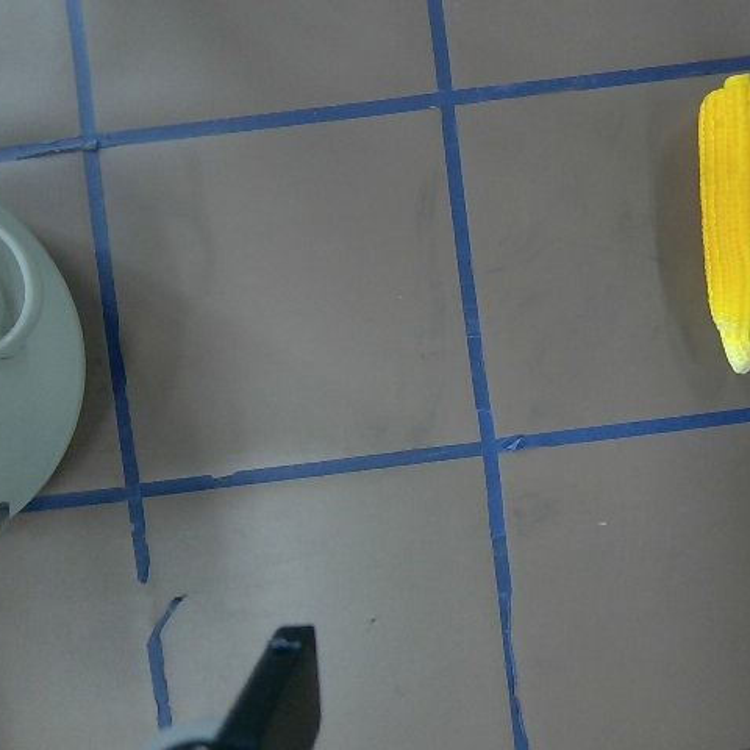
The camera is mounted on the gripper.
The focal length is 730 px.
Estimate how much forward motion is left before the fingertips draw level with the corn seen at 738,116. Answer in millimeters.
309
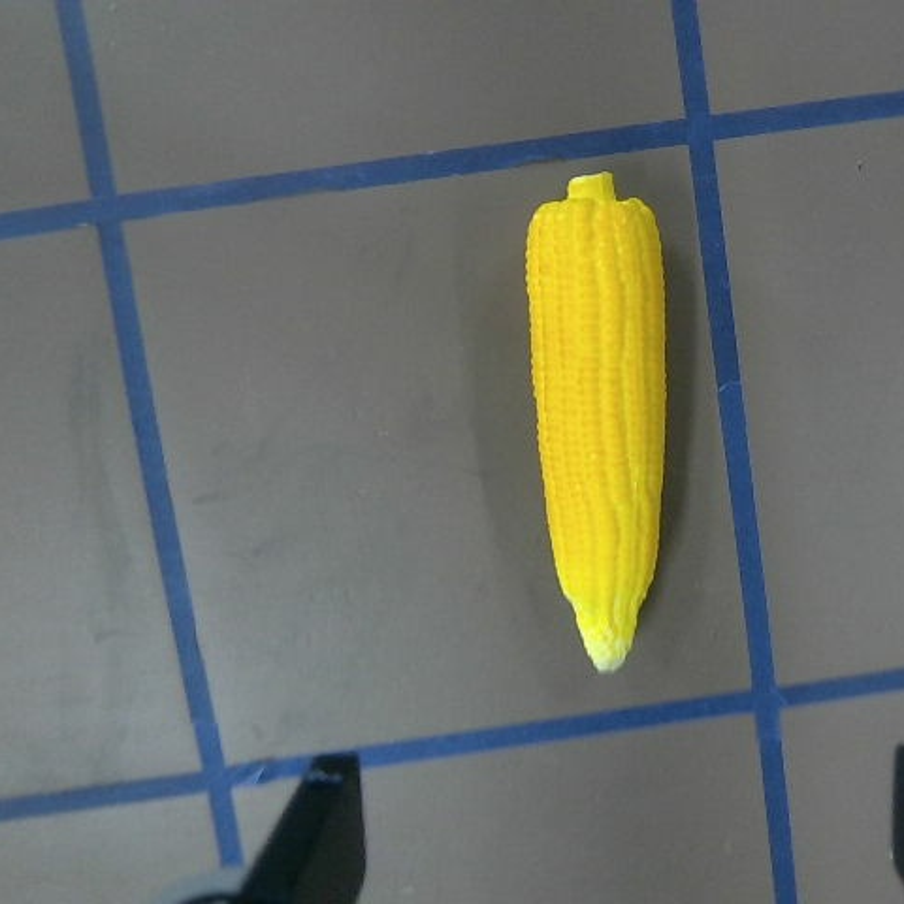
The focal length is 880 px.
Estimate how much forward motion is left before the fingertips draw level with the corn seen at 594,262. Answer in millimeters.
157
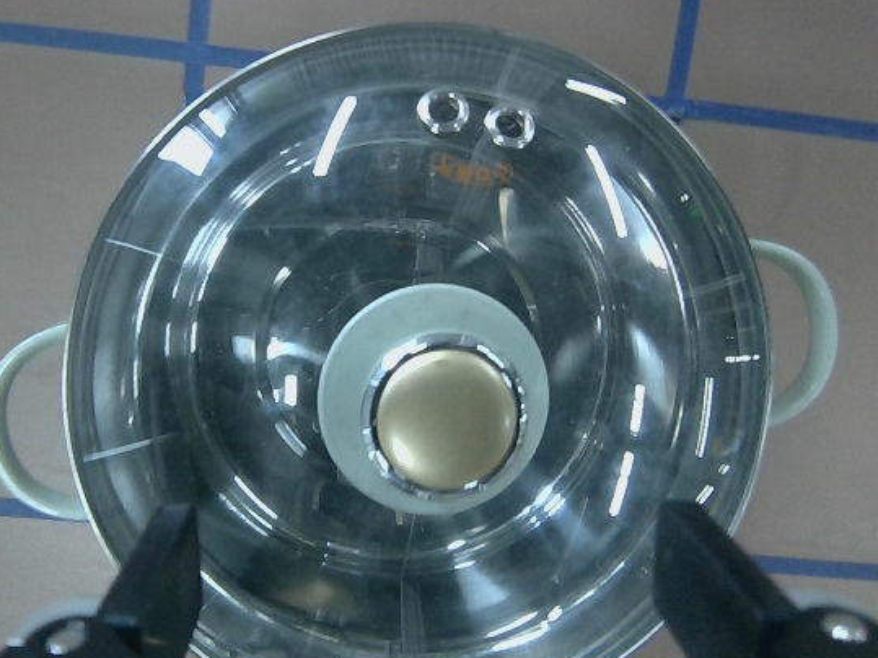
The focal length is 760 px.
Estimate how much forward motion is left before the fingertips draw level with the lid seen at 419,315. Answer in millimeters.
67
